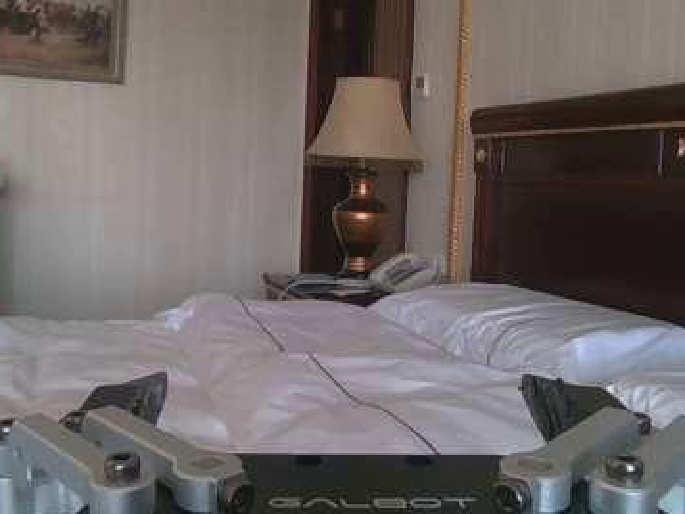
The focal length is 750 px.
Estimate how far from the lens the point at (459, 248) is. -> 8.5 ft
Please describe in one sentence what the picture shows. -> The picture shows a bedroom with rumpled white bedding, a dark wooden headboard, a table lamp beside a telephone, and part of a framed picture on the wall, with a gripper in the foreground.
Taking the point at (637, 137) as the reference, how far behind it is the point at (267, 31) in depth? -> 7.0 ft
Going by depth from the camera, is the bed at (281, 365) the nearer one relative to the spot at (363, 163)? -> yep
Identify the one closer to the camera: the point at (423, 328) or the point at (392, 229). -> the point at (423, 328)
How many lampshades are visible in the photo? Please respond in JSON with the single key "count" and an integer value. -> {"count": 1}
